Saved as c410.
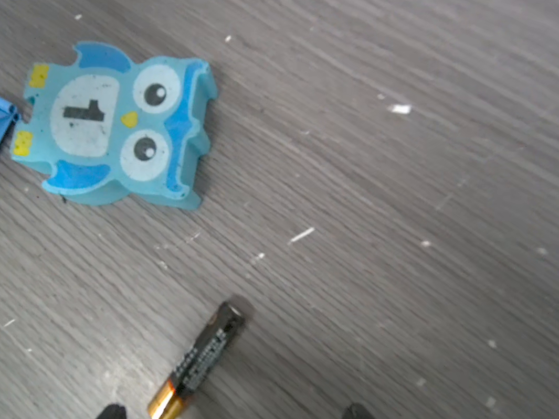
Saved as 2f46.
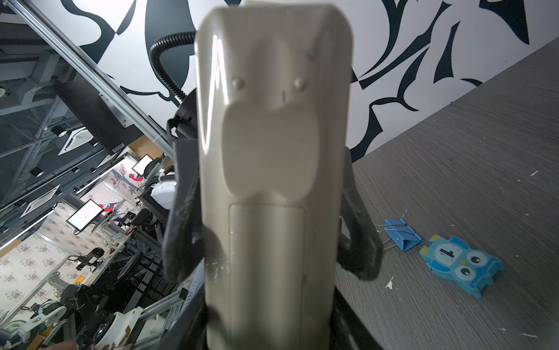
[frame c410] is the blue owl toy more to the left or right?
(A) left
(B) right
A
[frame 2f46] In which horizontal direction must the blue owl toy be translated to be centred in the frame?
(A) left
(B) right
A
